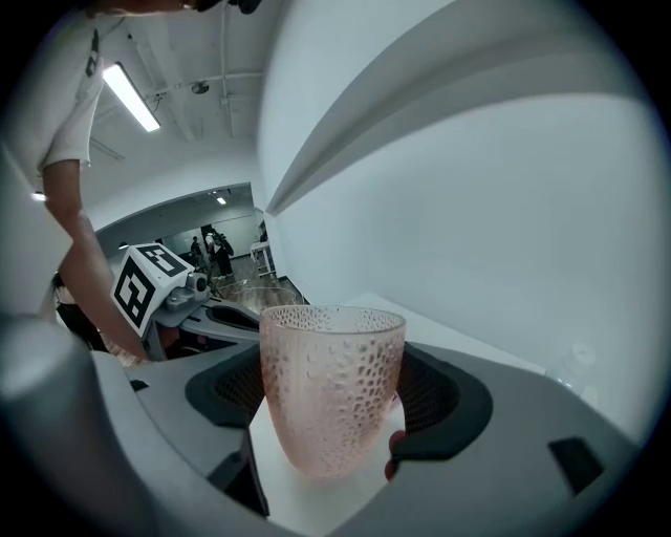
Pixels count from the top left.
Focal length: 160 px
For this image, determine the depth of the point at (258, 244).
4.04 meters from the camera.
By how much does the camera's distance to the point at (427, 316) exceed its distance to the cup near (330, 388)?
Looks like 0.43 meters.
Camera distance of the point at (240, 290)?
About 3.02 meters.
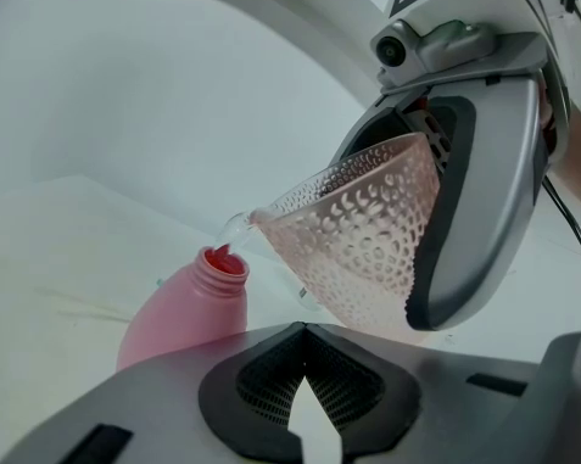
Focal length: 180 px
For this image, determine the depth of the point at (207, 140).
0.42 meters from the camera.
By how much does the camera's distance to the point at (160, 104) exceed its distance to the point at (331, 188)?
Looks like 0.24 meters.
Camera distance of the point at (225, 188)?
About 0.47 meters.
